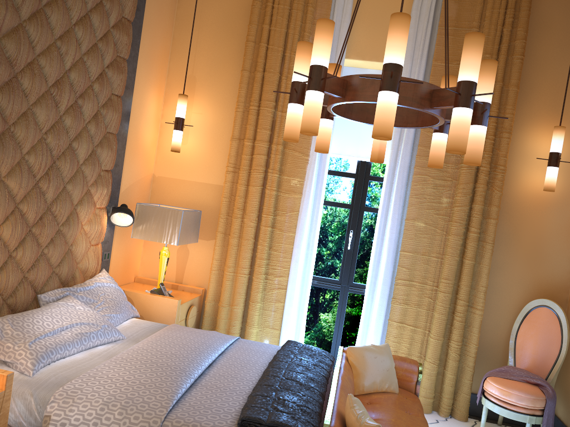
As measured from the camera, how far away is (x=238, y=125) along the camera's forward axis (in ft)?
14.7

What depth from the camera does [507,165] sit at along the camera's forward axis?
14.1 ft

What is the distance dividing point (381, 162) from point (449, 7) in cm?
203

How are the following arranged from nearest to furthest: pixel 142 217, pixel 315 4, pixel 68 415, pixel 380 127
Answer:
1. pixel 380 127
2. pixel 68 415
3. pixel 142 217
4. pixel 315 4

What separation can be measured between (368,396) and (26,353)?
2116 mm

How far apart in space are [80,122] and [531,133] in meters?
3.64

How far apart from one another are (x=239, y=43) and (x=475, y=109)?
111 inches

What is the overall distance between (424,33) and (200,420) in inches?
142

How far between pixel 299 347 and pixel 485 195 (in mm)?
2029

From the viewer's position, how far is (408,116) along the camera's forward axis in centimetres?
283

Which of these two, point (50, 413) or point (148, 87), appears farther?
point (148, 87)

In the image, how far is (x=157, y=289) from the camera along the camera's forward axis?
422 cm

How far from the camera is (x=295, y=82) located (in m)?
2.65

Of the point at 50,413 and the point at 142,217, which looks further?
the point at 142,217

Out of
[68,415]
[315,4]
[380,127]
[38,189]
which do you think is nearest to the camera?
[380,127]

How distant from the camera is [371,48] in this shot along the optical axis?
447cm

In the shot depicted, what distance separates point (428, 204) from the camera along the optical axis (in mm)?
4268

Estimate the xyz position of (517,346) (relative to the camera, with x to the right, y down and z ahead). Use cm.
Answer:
(196, 104, 417)

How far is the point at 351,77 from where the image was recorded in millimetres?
2398

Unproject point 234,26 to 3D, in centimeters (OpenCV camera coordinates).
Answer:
(-48, -187, 468)

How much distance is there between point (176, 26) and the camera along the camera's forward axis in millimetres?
4770

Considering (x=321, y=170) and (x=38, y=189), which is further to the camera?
(x=321, y=170)

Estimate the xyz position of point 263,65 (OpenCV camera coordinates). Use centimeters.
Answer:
(-19, -143, 444)
